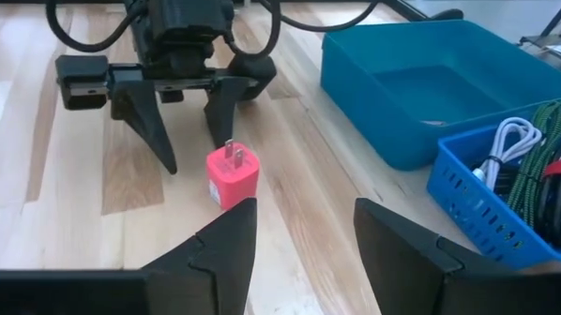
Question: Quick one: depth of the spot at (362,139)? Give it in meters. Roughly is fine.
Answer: 0.33 meters

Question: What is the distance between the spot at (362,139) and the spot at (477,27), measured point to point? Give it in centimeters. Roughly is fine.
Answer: 27 centimeters

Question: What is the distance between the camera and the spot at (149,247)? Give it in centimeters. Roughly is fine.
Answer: 22 centimeters

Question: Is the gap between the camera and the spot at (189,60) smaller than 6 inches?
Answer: no

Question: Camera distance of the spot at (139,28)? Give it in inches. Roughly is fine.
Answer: 10 inches

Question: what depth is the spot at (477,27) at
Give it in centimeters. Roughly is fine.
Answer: 43 centimeters

